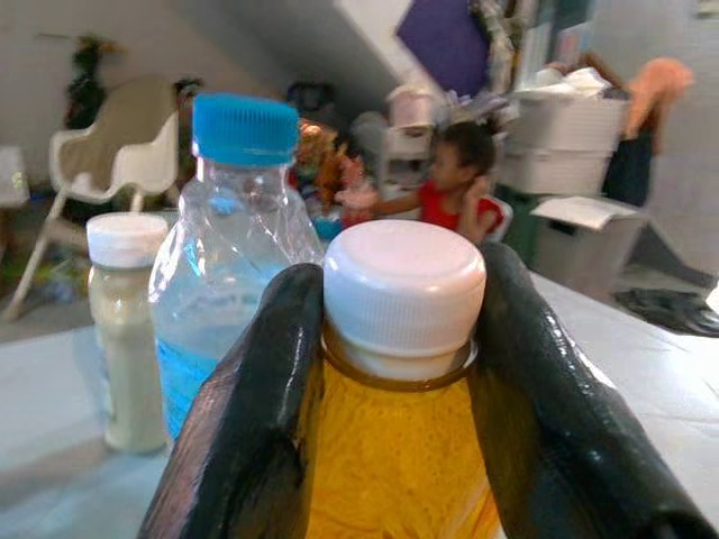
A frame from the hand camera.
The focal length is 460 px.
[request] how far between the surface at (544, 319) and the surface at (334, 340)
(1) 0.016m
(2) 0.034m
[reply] (2) 0.034m
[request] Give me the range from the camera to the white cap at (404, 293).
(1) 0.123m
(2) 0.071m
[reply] (2) 0.071m
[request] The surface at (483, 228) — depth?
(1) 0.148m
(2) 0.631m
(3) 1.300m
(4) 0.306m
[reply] (3) 1.300m
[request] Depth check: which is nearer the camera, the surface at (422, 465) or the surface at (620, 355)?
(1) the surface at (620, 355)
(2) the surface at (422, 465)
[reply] (2) the surface at (422, 465)
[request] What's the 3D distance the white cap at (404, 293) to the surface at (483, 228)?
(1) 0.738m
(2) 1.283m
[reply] (2) 1.283m
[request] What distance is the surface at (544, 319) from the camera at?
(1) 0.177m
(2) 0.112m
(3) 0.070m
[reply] (3) 0.070m
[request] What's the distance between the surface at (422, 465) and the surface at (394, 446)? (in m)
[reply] 0.008m
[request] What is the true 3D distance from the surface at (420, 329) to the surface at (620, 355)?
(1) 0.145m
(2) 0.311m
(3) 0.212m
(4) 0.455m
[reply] (4) 0.455m
